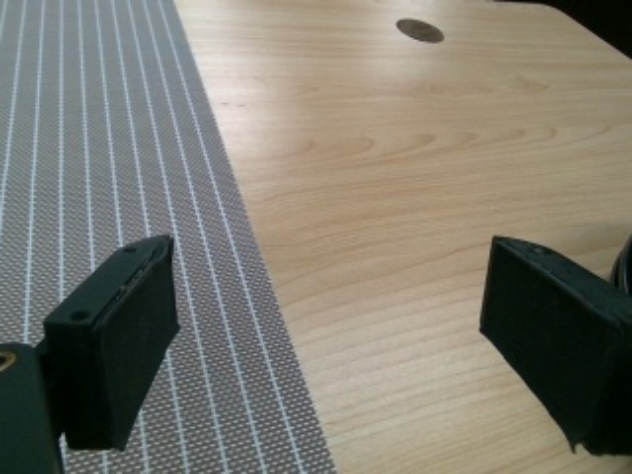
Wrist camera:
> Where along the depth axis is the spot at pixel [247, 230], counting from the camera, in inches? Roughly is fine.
The spot at pixel [247, 230] has a depth from the camera of 9 in.
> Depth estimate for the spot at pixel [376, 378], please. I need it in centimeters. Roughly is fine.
From the viewpoint of this photo, the spot at pixel [376, 378] is 18 cm away.
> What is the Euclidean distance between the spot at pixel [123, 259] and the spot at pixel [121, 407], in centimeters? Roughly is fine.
The actual distance between the spot at pixel [123, 259] and the spot at pixel [121, 407] is close to 3 cm.
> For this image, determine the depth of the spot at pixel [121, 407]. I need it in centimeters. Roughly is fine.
The spot at pixel [121, 407] is at a depth of 7 cm.
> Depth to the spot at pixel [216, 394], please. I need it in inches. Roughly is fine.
Relative to the camera, the spot at pixel [216, 394] sits at a depth of 6 in.
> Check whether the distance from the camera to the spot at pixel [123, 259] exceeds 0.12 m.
No
